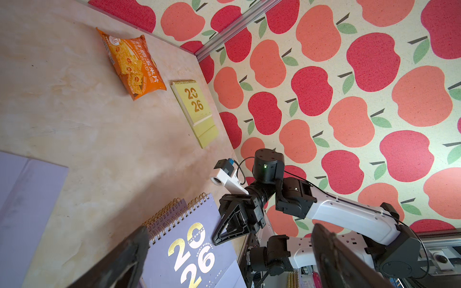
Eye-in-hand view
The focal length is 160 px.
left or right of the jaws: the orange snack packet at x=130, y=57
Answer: left
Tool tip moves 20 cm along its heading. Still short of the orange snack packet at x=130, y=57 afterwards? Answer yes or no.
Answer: yes
